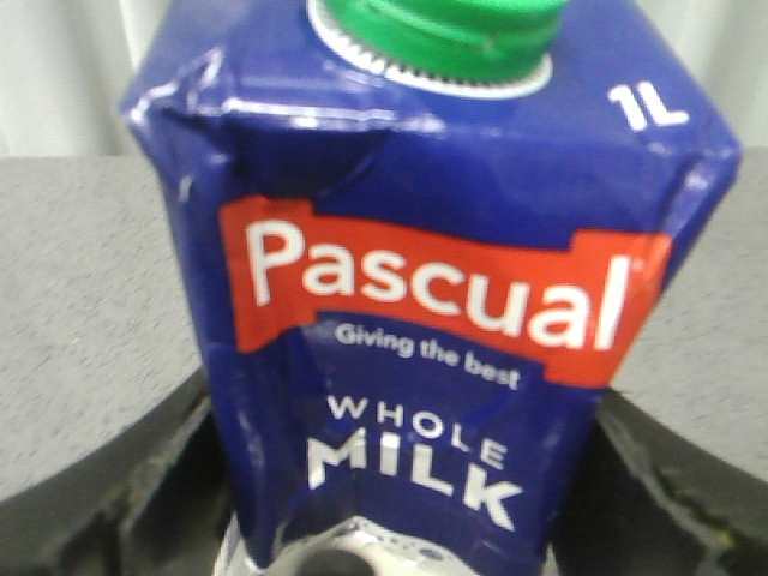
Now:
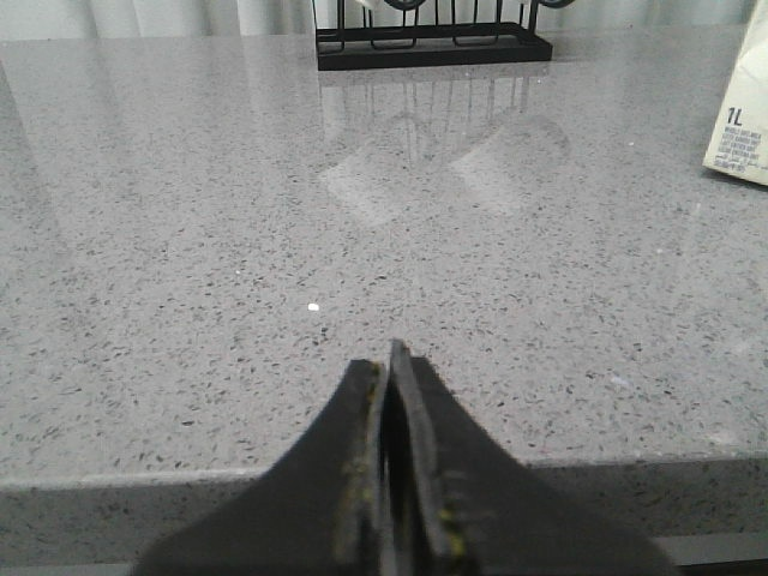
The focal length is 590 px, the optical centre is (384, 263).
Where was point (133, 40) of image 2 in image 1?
[4, 156]
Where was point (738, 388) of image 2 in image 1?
out of view
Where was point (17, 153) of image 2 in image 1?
out of view
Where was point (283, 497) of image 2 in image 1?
on the gripper
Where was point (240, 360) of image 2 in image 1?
out of view
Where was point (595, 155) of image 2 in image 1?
out of view
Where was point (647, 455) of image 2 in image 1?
out of view
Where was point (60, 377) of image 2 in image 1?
out of view
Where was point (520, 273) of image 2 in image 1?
out of view
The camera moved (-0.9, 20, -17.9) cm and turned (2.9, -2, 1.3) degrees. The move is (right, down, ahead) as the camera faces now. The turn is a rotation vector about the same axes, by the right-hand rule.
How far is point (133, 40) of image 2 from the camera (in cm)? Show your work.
In image 1: (4, 156)
Lens distortion: small
Without the rotation = (4, 156) rotated by (-2.9, 2, -1.3) degrees = (33, 197)
Disparity in y = 197 - 40 = 157 px
Pixels from centre = 197 - 263 = -66 px
Depth = (focal length * move down - pixels from centre * move ahead) / disparity = (590 * 20 - (-66) * (-17.9)) / 157 = (11800 - 1181.4) / 157 = 10618.6 / 157 = 67.6 cm
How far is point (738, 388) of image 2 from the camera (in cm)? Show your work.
In image 1: out of view, so can't triangulate
Depth by eye: about 19.5 cm
